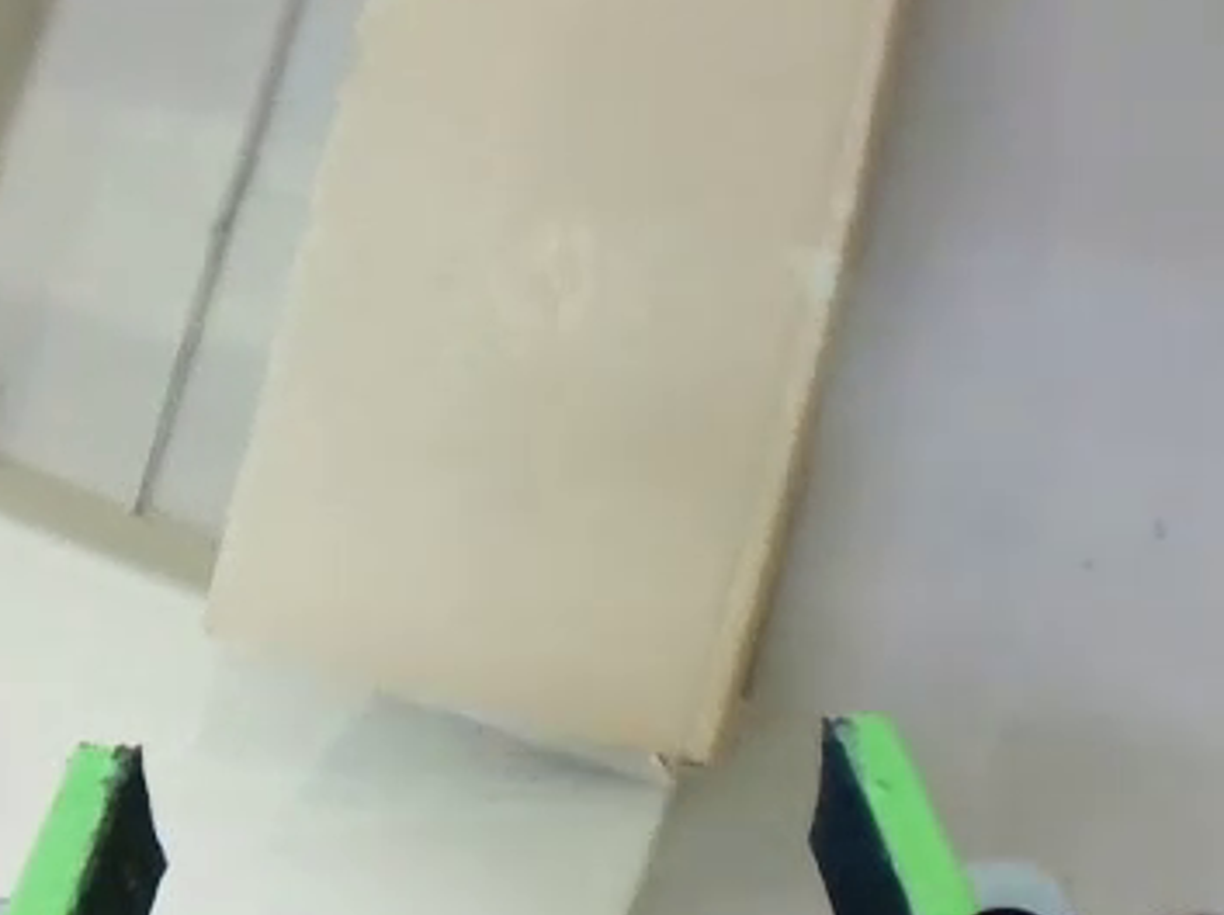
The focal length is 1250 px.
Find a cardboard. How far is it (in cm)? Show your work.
Pixel: (507, 514)
Opposite edges: (322, 167), (835, 304)
Apparent span = √((835 - 322)² + (304 - 167)²) = 531 px
True span ≈ 12.4 cm
Distance = focal length · true span / apparent span = 1250 · 12.4 / 531 = 29.2 cm
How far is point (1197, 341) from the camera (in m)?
0.34
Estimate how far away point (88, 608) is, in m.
0.35
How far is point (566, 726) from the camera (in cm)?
28.3
